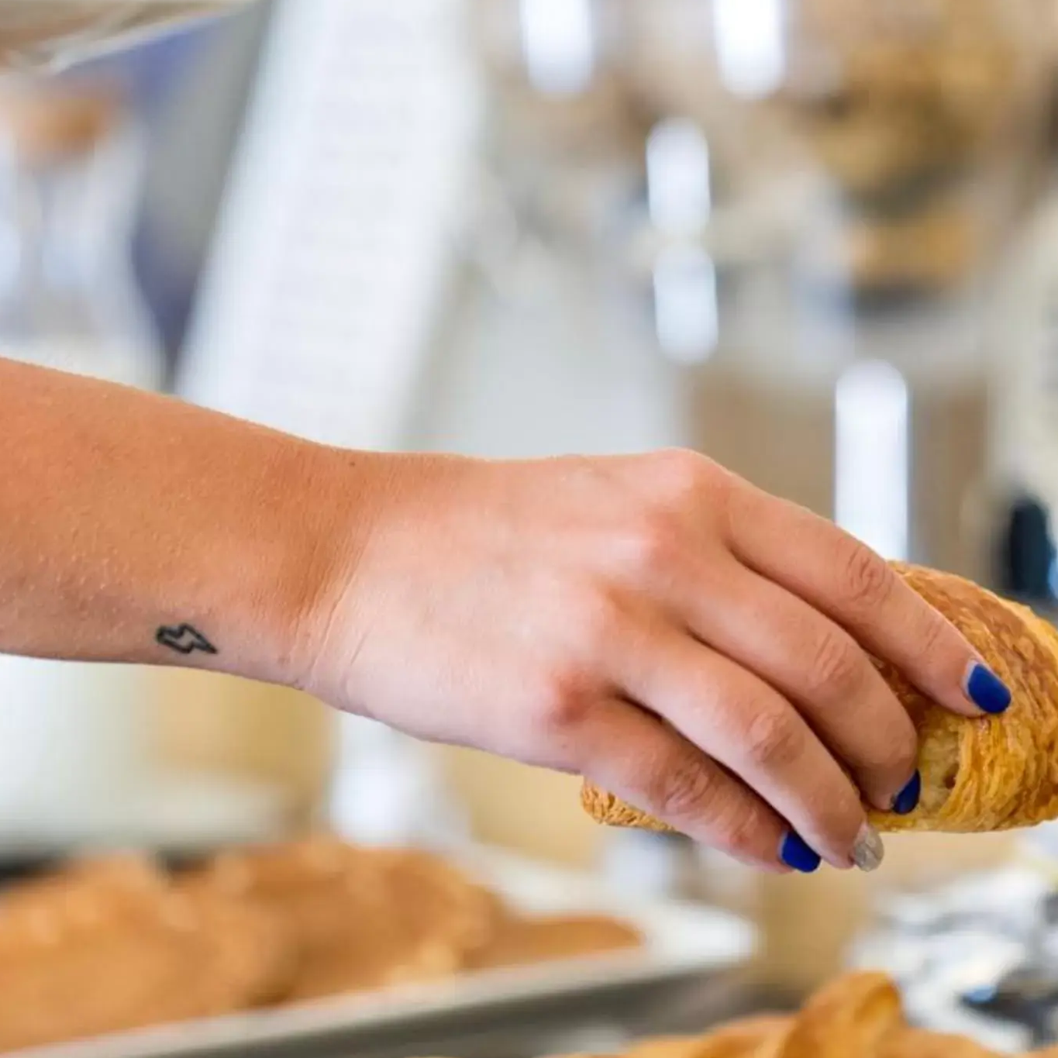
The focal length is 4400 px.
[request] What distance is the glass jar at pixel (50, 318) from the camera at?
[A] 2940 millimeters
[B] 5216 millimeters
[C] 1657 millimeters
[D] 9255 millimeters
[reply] [C]
